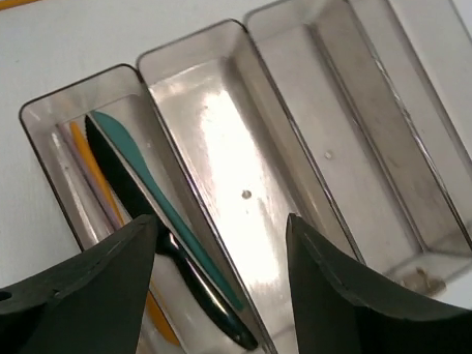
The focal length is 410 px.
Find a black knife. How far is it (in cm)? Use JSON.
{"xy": [120, 180], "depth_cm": 30.4}
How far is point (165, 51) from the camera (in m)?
0.271
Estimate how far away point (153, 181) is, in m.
0.310
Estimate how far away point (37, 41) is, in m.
0.313
